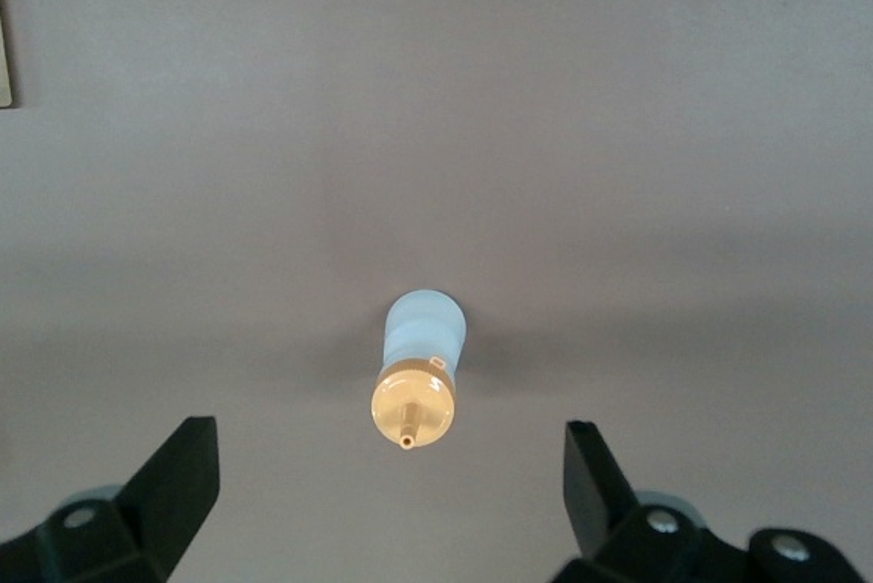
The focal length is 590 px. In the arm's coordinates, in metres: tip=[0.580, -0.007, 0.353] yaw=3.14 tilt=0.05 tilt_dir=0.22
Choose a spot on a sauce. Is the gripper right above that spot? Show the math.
Sauce: at (424, 335)
Going straight down, the gripper lands at: (437, 235)
Error right in the picture ≈ -0.009 m
Error up in the picture ≈ -0.060 m
Picture right, in the arm's axes = (cos(yaw), sin(yaw)) = (cos(3.14), sin(3.14)) = (-1.000, 0.002)
Picture up, in the arm's axes = (-sin(yaw), cos(yaw)) = (-0.002, -1.000)
Move = error right × picture right + error up × picture up = -0.009 × (-1.000, 0.002) + (-0.060) × (-0.002, -1.000) = (0.009, 0.060) m
Target = tip + move = (0.580, -0.007) + (0.009, 0.060) = (0.589, 0.053) m
Distance to move = √(0.009² + 0.060²) = 0.061 m
Lined up (within 0.02 m)? 0.061 ≥ 0.02, so no
